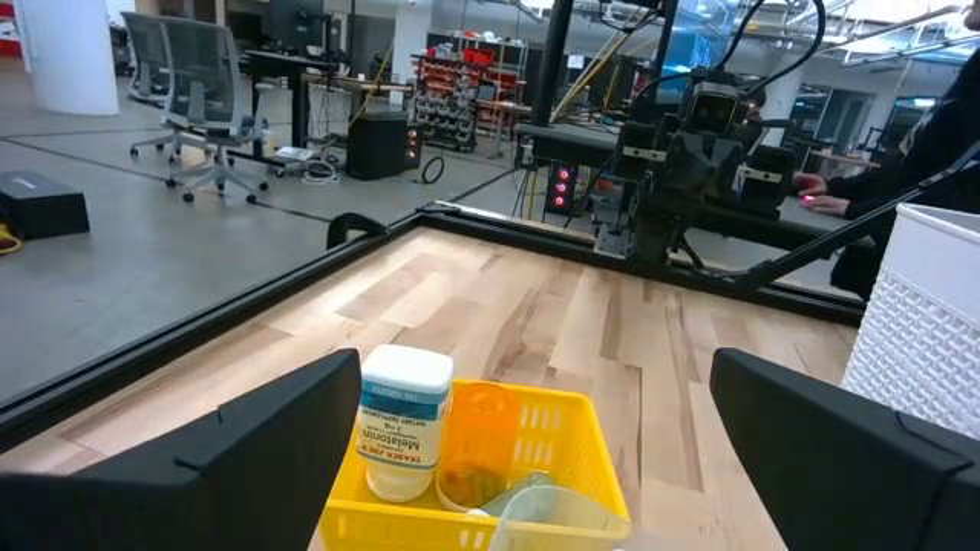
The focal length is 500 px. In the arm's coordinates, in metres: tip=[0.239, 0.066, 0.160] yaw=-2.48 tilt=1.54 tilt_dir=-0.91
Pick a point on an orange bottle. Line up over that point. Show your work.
Orange bottle: at (487, 446)
Where the gripper would land: below the image
Offset right in the image ≈ 0.003 m
Offset up in the image ≈ 0.142 m
Image right, in the arm's axes = (cos(yaw), sin(yaw)) = (cos(-2.48), sin(-2.48)) = (-0.789, -0.614)
Image up, in the arm's axes = (-sin(yaw), cos(yaw)) = (0.614, -0.789)
Move = offset right × image right + offset up × image up = 0.003 × (-0.789, -0.614) + 0.142 × (0.614, -0.789) = (0.085, -0.114) m
Target = tip + move = (0.239, 0.066) + (0.085, -0.114) = (0.324, -0.048) m
Length of the move = √(0.085² + (-0.114)²) = 0.142 m
Already lined up (within 0.02 m)? 0.142 ≥ 0.02, so no
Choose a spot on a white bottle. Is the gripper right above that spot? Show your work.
White bottle: at (401, 421)
Where the gripper would land: below the image
Offset right in the image ≈ -0.045 m
Offset up in the image ≈ 0.120 m
Image right, in the arm's axes = (cos(yaw), sin(yaw)) = (cos(-2.48), sin(-2.48)) = (-0.789, -0.614)
Image up, in the arm's axes = (-sin(yaw), cos(yaw)) = (0.614, -0.789)
Move = offset right × image right + offset up × image up = -0.045 × (-0.789, -0.614) + 0.120 × (0.614, -0.789) = (0.109, -0.067) m
Target = tip + move = (0.239, 0.066) + (0.109, -0.067) = (0.348, -0.001) m
Length of the move = √(0.109² + (-0.067)²) = 0.128 m
Lined up (within 0.02 m)? 0.128 ≥ 0.02, so no
